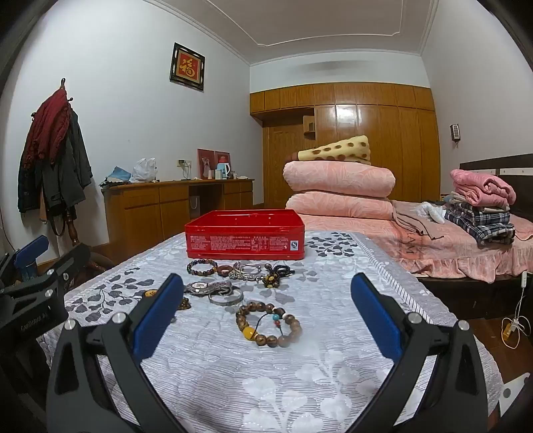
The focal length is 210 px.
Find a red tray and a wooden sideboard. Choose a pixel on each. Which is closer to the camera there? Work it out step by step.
Red tray: pixel (269, 233), depth ≈ 39.0 cm
Wooden sideboard: pixel (143, 214), depth ≈ 151.9 cm
Depths: 39.0 < 151.9
Closer: red tray
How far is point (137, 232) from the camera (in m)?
1.47
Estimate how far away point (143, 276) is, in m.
0.30
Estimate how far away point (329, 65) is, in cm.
295.9
